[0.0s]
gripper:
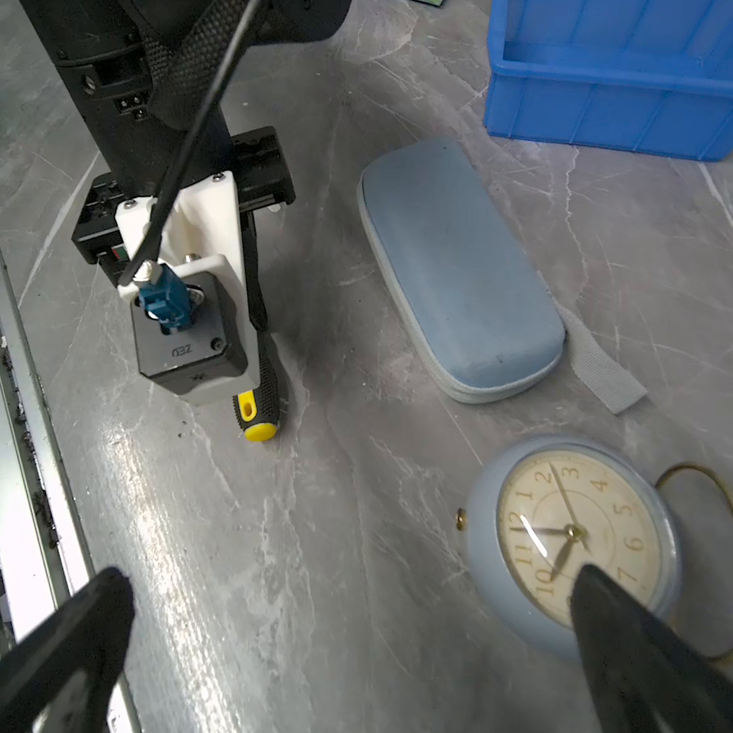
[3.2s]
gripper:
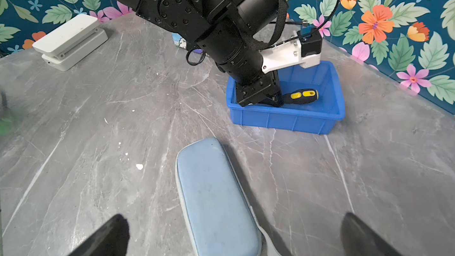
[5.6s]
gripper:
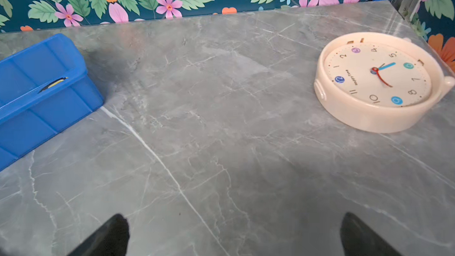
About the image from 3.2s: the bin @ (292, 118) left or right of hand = right
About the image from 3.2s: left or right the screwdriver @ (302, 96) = right
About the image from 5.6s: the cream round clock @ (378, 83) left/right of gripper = right
